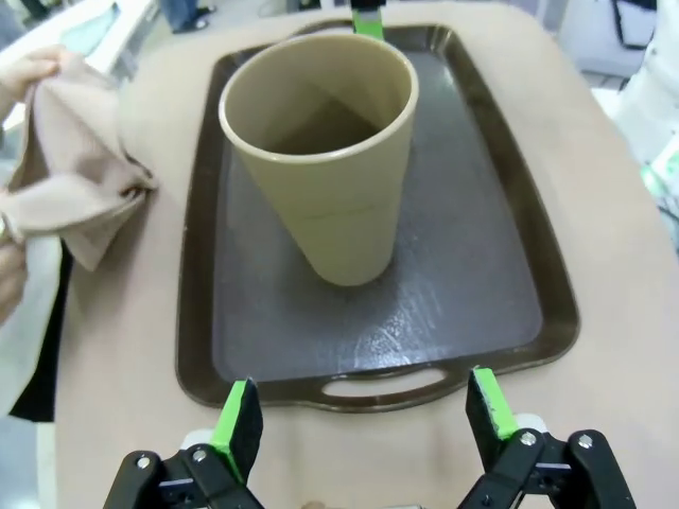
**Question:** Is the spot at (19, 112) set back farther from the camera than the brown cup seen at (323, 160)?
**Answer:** yes

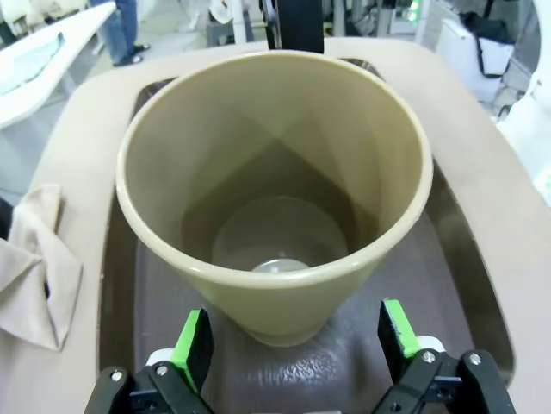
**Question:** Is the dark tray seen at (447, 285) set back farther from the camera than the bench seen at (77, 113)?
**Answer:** no

